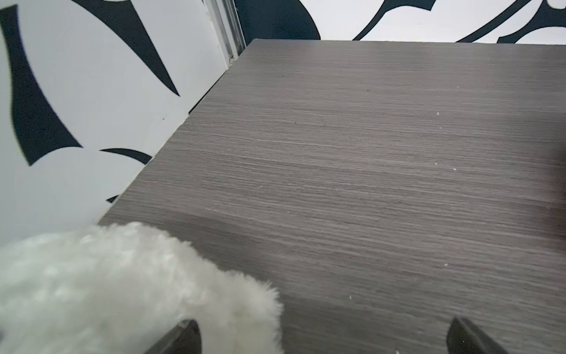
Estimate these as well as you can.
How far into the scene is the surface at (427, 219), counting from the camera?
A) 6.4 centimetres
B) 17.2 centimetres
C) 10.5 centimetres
B
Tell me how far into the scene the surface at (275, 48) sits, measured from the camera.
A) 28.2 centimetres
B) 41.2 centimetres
B
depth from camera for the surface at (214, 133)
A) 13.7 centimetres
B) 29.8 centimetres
B
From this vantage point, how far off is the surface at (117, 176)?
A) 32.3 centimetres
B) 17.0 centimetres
A
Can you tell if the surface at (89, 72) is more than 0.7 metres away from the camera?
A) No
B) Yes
A
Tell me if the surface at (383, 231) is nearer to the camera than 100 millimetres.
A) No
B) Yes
A
